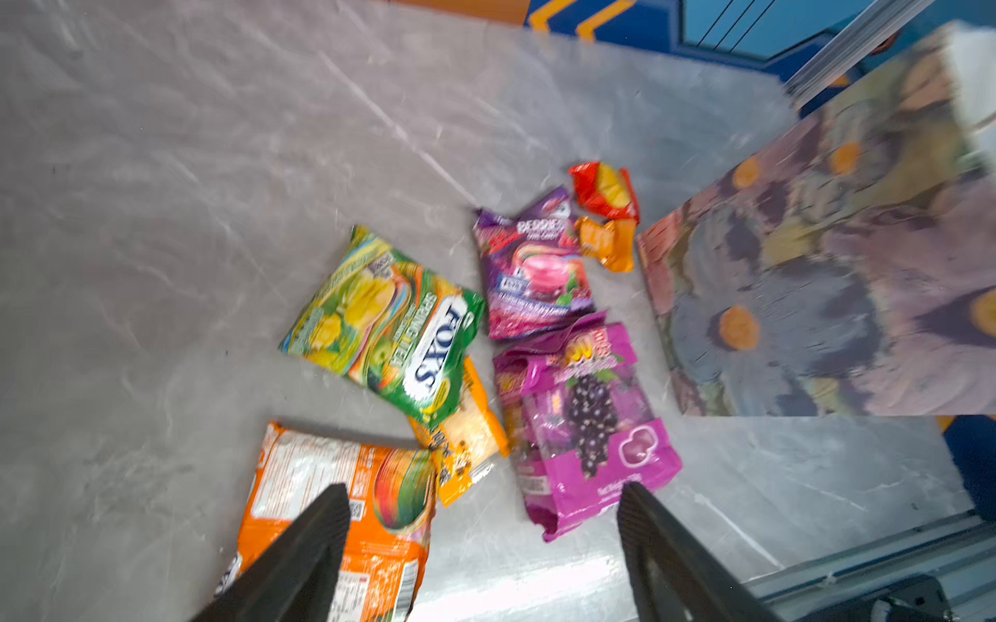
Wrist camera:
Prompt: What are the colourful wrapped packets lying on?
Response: A grey surface

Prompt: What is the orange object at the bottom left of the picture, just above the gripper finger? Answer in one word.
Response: Packet

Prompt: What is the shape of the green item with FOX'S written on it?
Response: It is roughly rectangular and slightly puffed up.

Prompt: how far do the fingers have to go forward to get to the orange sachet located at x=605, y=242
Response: About 34.9 centimeters.

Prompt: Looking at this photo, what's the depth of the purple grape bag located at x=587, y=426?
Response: About 30.3 centimeters.

